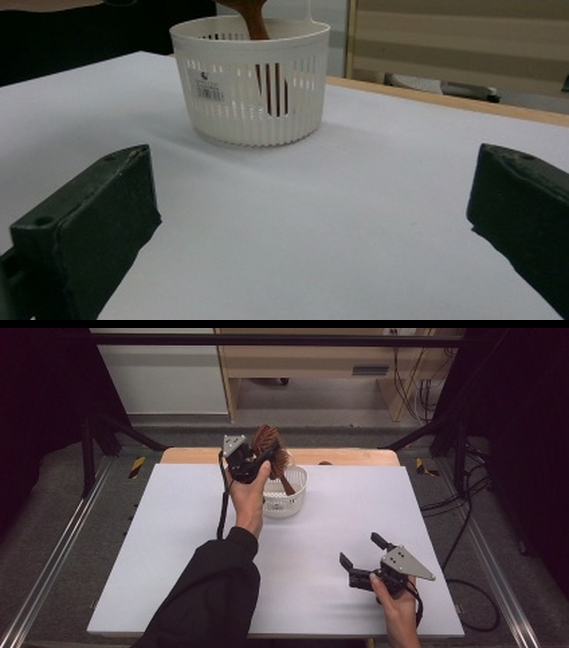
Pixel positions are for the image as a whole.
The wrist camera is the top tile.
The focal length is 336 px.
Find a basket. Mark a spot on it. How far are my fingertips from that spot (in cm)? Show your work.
Where the fingertips would meet: pixel (308, 154), depth ≈ 11.2 cm
Basket: pixel (254, 90), depth ≈ 28.6 cm
Forward = object depth - fingertip depth = 28.6 - 11.2 = 17.4 cm
Right of the fingertips ≈ -3.2 cm
Down from the fingertips ≈ -4.5 cm
Distance = √(forward² + right² + down²) = √(17.4² + (-3.2)² + (-4.5)²) = 18.3 cm
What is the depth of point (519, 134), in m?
0.328
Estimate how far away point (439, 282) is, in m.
0.180
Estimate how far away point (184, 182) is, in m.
0.271
